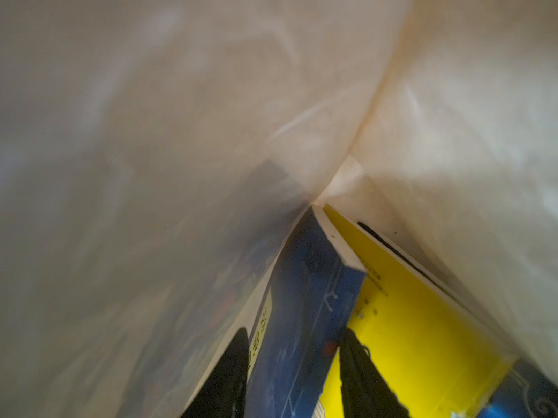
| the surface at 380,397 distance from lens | 2.4 inches |
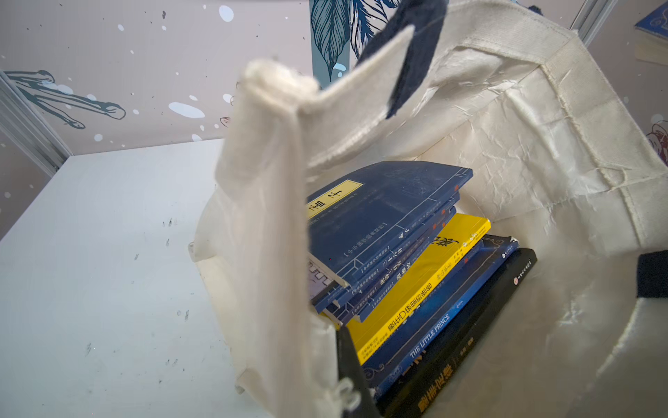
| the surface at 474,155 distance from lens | 9.7 inches |
